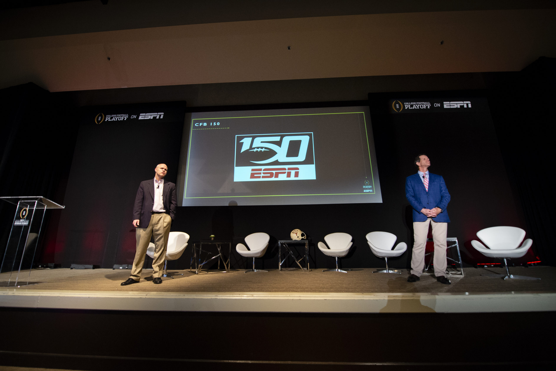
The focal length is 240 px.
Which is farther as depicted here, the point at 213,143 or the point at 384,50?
the point at 213,143

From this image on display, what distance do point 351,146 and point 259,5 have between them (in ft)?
9.32

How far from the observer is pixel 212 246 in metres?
4.57

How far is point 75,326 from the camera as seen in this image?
1.77 m

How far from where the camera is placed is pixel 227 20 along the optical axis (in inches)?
140

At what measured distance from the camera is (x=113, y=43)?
12.4 feet

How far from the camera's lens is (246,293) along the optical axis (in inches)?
69.9

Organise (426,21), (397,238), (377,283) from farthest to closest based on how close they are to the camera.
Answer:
(397,238), (426,21), (377,283)

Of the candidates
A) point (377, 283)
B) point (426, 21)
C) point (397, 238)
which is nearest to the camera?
point (377, 283)

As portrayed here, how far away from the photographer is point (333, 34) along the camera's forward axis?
3.73 m

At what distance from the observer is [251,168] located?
4750 millimetres

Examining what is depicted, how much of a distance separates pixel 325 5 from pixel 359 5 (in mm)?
487

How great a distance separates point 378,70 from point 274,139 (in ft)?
7.46

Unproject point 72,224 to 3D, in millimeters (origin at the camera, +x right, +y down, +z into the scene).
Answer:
(-4120, 779, 4801)

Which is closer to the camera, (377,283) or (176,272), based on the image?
(377,283)

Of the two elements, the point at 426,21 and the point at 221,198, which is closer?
the point at 426,21

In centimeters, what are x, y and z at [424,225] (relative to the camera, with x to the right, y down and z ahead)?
(168, 46, 274)

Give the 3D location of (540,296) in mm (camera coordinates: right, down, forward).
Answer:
(1769, 746, 1616)

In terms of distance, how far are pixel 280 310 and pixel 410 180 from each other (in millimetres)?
2278

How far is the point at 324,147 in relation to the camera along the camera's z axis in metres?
4.76

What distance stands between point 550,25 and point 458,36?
1278 mm

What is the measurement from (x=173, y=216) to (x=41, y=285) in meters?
1.53

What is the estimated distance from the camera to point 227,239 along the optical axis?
15.0 feet
